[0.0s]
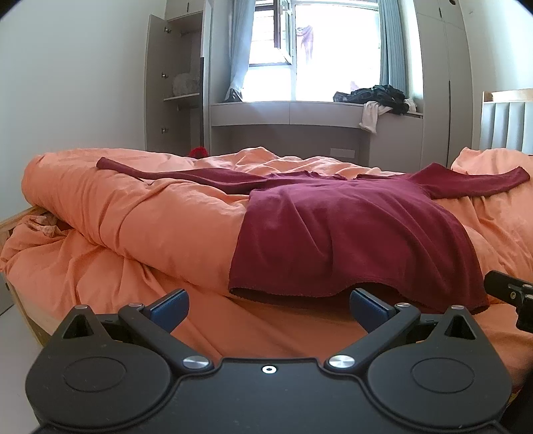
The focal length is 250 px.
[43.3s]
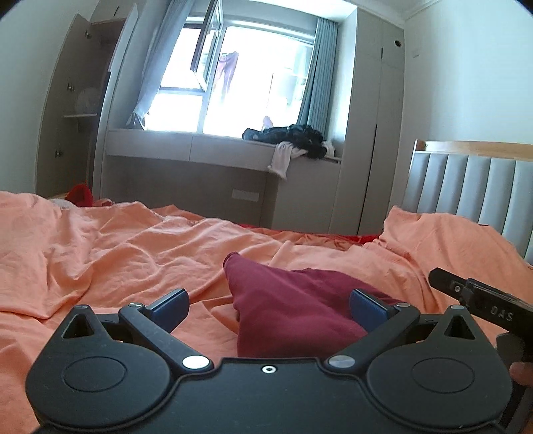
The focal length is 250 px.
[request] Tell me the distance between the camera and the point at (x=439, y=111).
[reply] roughly 1.46m
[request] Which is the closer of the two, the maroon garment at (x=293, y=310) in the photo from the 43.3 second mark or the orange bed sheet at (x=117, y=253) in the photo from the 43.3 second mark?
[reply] the maroon garment
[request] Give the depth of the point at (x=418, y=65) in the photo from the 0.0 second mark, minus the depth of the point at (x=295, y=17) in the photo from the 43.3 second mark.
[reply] -0.38m
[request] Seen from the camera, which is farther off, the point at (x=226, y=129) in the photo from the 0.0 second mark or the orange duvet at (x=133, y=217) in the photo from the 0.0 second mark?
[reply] the point at (x=226, y=129) in the photo from the 0.0 second mark
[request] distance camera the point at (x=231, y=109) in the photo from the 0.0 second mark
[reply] roughly 2.04m
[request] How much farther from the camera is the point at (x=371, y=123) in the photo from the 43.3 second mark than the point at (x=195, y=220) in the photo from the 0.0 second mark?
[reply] 1.54m
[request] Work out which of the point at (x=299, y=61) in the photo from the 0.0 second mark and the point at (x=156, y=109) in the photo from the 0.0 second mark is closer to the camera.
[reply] the point at (x=156, y=109) in the photo from the 0.0 second mark
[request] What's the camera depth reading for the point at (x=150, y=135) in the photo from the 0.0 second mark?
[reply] roughly 2.03m
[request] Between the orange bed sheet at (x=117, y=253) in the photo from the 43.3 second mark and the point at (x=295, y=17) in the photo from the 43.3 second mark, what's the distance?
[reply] roughly 2.89m
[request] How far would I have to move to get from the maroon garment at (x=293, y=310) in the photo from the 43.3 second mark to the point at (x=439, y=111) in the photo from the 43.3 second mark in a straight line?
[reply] roughly 2.07m
